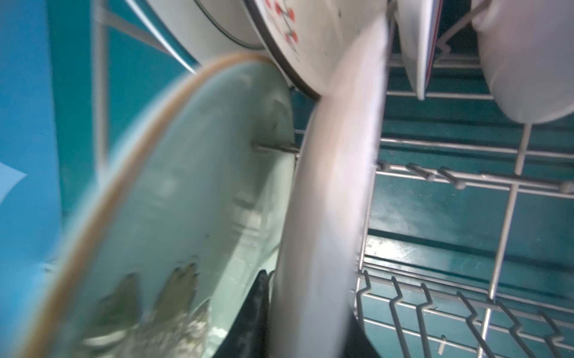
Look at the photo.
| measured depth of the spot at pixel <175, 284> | 7.9 centimetres |
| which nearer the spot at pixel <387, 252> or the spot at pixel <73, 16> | The spot at pixel <387, 252> |
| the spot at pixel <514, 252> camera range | 19.5 centimetres |
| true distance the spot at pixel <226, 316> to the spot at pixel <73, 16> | 44.6 centimetres |
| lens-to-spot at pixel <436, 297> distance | 21.6 centimetres |
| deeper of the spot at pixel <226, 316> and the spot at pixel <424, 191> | The spot at pixel <424, 191> |
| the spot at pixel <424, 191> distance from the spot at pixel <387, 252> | 7.4 centimetres |
